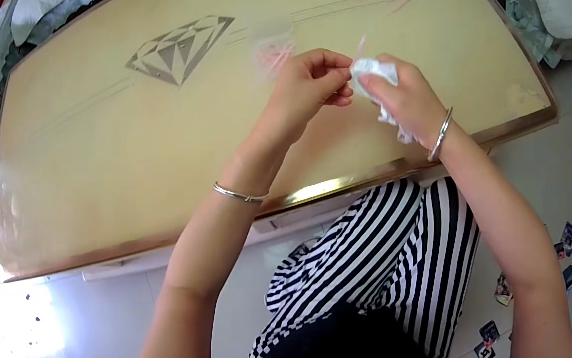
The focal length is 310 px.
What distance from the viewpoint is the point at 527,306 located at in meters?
0.23

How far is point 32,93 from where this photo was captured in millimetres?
546

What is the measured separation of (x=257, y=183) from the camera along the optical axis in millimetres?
320

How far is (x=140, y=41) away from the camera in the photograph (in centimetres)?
52.6

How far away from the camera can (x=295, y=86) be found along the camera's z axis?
0.984 ft

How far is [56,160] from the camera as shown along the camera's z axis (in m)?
0.49

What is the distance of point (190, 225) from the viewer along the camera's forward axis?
0.32 metres

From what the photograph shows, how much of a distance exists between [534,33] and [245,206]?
3.152ft

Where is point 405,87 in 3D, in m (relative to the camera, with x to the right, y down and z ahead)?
(0.118, -0.090, 0.279)

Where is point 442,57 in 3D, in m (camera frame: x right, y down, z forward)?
(0.255, -0.198, 0.427)

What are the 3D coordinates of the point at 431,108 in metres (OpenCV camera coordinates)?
(0.145, -0.070, 0.276)

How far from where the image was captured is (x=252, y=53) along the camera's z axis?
47.4 centimetres

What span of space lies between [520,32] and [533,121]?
0.47 m

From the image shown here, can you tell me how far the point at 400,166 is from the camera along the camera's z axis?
0.48 metres
